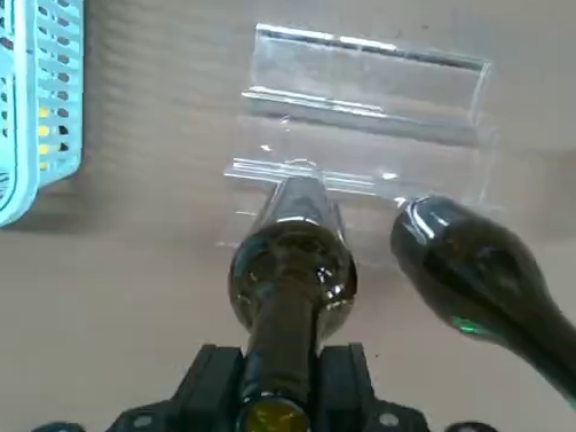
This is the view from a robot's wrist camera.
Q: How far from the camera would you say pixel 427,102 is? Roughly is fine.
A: around 56 cm
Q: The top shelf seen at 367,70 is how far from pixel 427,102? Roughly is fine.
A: around 9 cm
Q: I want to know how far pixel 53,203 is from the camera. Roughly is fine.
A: around 60 cm
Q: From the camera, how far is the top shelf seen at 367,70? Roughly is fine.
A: around 56 cm
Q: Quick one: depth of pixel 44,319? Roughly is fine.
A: around 63 cm
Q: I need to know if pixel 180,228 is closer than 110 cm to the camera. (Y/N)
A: Y
